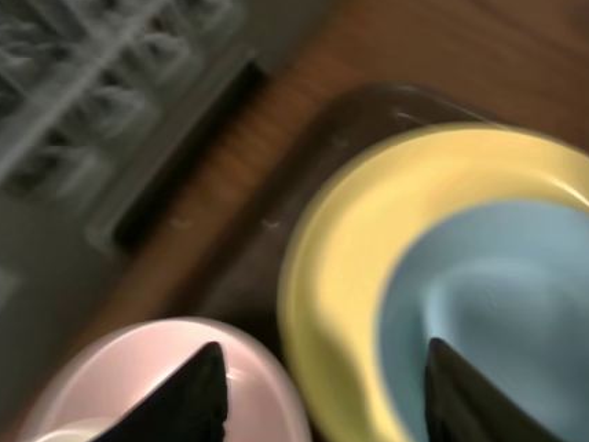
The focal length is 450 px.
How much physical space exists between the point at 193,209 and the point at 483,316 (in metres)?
0.178

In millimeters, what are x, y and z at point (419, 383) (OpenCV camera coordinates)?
(57, 74, 201)

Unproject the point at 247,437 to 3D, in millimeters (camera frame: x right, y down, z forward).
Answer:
(-23, 105, 218)

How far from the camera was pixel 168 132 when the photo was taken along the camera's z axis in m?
0.257

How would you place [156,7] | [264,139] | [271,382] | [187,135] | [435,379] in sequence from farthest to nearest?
[264,139] > [187,135] > [156,7] > [271,382] > [435,379]

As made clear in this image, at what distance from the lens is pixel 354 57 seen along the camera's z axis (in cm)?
30.9

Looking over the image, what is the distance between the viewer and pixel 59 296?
0.242 metres

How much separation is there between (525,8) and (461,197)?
158mm

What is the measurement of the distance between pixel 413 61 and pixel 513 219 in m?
0.141

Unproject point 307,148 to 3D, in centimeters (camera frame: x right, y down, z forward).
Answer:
(0.9, -4.6, 28.2)

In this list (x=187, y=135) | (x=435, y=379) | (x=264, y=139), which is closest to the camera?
(x=435, y=379)

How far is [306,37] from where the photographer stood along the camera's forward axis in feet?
1.043

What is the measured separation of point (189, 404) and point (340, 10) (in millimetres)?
323

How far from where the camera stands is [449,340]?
0.702 ft

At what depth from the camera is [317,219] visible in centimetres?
24.0

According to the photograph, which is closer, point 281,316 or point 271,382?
point 271,382

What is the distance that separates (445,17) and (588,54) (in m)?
0.095

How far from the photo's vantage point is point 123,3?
0.212 metres

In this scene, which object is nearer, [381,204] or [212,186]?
[381,204]

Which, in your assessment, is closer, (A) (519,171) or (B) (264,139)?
(A) (519,171)

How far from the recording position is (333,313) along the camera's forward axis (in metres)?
0.228

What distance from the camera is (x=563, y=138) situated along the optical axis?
25.1cm

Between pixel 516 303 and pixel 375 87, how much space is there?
16.1cm
